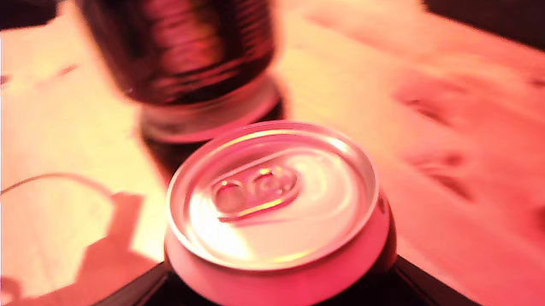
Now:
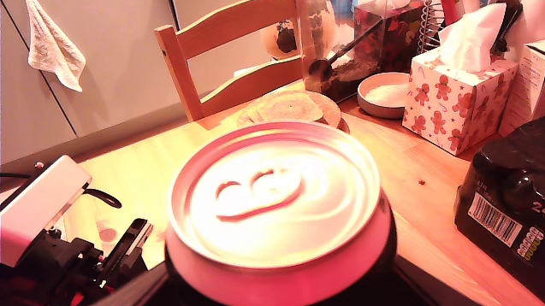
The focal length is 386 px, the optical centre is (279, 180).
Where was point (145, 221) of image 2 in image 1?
out of view
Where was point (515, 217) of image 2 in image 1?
out of view
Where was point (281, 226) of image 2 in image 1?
moved
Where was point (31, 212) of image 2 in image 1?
out of view
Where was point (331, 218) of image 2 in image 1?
moved
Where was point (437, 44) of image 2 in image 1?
out of view
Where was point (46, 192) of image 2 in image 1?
out of view
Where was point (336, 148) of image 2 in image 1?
moved
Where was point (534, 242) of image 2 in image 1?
out of view
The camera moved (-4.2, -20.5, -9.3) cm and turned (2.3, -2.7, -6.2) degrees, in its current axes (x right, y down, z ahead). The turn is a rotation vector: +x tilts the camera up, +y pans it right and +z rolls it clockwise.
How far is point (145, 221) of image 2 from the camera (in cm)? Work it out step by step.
In image 1: out of view, so can't triangulate
Depth by eye ~ 33.2 cm
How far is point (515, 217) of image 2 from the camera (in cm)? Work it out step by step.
In image 1: out of view, so can't triangulate
Depth by eye ~ 41.0 cm
